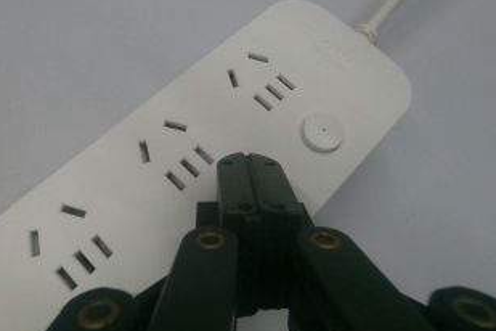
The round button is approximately 0.6in in width.
